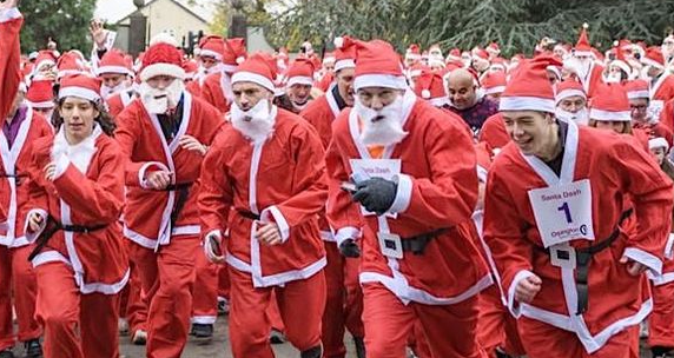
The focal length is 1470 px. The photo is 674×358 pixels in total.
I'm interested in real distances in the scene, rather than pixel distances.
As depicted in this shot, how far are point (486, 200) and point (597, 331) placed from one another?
2.40 feet

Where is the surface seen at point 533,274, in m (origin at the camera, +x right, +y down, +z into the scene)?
(0.83, 0.41, 6.28)

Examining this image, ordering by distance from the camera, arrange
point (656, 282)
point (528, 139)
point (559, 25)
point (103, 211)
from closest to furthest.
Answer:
point (528, 139) → point (103, 211) → point (656, 282) → point (559, 25)

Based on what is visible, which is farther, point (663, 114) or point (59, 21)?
point (59, 21)

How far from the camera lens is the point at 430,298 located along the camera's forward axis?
22.2 ft

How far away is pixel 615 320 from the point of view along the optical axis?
21.0 ft

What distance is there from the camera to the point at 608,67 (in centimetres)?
1642

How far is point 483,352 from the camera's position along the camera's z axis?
7152 mm

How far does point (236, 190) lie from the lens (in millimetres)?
8873

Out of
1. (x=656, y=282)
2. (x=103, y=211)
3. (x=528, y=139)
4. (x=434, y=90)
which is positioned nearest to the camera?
(x=528, y=139)

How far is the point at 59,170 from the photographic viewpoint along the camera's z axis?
7.65m

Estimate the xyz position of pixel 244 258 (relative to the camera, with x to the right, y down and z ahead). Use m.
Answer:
(-0.55, 0.47, 8.67)

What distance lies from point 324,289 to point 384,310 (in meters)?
2.07

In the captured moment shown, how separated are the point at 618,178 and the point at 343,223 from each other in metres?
1.55

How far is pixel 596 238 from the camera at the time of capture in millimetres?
6449

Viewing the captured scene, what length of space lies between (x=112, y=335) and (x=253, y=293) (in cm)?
85

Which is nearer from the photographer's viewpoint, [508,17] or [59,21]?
[508,17]

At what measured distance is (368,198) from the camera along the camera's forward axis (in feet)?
20.0

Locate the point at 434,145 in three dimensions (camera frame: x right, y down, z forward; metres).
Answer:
(0.45, -0.16, 6.82)

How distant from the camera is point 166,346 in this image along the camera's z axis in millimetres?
8904

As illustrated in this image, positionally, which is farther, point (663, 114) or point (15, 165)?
point (663, 114)

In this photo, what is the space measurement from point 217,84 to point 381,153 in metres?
7.15

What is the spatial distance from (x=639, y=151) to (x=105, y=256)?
124 inches
